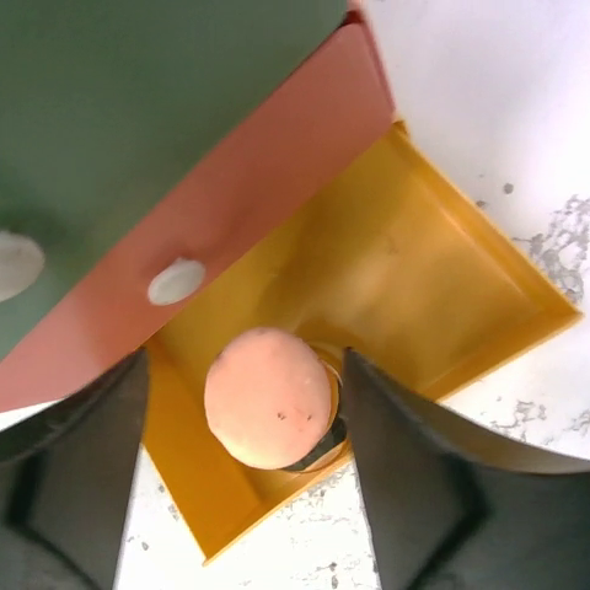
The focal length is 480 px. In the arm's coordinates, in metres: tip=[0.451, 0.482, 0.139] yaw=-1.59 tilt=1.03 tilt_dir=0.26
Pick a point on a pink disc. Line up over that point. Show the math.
Pink disc: pixel (268, 396)
Going straight down, the gripper lands at: (301, 358)
Error right in the image ~ -0.015 m
Error up in the image ~ -0.015 m
Image right, in the arm's axes = (cos(yaw), sin(yaw)) = (cos(-1.59), sin(-1.59)) = (-0.019, -1.000)
Image up, in the arm's axes = (-sin(yaw), cos(yaw)) = (1.000, -0.019)
Move = error right * image right + error up * image up = -0.015 * (-0.019, -1.000) + (-0.015) * (1.000, -0.019) = (-0.015, 0.015) m
New position = tip + move = (0.451, 0.482) + (-0.015, 0.015) = (0.436, 0.497) m
Distance to move = sqrt((-0.015)**2 + 0.015**2) = 0.021 m
Already lined up (within 0.02 m)? 0.021 >= 0.02, so no
